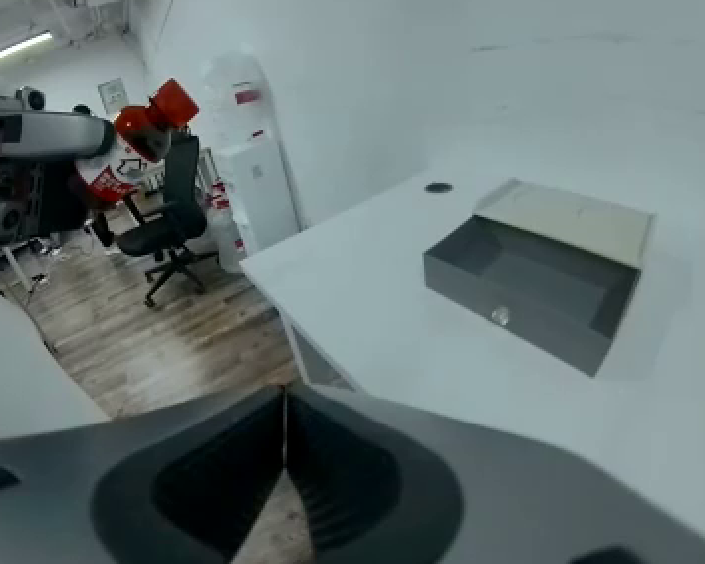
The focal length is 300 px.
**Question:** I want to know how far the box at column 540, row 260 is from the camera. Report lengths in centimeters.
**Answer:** 35.3 centimeters.

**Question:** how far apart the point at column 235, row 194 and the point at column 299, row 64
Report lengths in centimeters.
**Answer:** 63.7 centimeters.

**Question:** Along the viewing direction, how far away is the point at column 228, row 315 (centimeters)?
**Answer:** 141.3 centimeters.

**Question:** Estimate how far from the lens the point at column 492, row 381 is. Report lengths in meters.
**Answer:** 0.279 meters.

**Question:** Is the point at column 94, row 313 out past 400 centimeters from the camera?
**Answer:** No.

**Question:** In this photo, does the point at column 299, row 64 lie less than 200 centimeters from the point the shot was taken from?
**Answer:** Yes.

